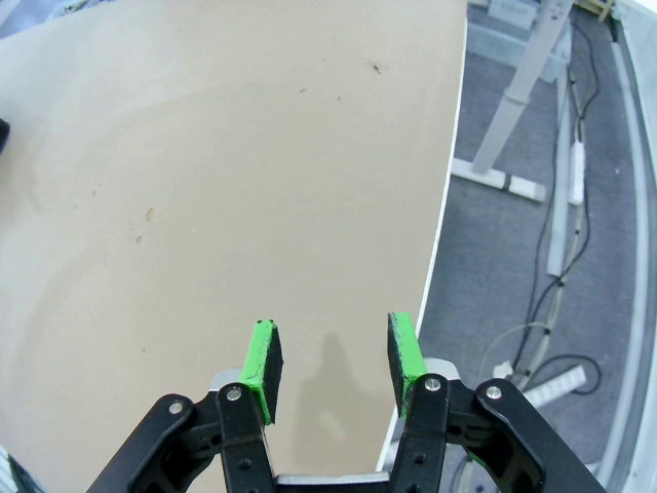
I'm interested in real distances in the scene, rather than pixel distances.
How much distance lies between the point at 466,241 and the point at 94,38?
3.589 feet

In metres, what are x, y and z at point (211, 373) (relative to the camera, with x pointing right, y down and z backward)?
(-0.082, 0.083, -0.242)

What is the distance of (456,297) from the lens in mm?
1085

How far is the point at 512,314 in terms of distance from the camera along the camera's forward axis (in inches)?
41.13

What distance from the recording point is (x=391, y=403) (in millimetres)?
224

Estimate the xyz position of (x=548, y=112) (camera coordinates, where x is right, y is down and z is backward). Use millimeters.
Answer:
(870, -560, -1225)

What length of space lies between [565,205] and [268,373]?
1.32 metres

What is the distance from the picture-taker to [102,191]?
0.972 feet

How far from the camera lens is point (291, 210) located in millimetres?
266

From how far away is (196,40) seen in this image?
334mm

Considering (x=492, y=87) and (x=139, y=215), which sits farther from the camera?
(x=492, y=87)

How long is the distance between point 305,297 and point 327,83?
0.18 meters

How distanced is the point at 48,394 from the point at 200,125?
28.2cm

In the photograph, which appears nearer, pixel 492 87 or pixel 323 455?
pixel 323 455

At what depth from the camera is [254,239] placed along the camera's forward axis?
26.4 centimetres

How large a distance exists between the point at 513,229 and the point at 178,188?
3.620 feet

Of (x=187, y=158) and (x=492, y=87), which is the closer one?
(x=187, y=158)

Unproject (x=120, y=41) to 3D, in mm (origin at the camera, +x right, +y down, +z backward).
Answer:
(-261, -265, -360)

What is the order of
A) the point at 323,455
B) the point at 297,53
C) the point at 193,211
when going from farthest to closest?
the point at 297,53 → the point at 193,211 → the point at 323,455

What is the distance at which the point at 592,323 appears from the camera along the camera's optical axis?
3.263 feet

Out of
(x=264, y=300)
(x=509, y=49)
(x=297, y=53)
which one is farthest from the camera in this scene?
(x=509, y=49)

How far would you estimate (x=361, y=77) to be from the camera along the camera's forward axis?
0.29m

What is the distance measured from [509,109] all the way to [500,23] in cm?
95.6
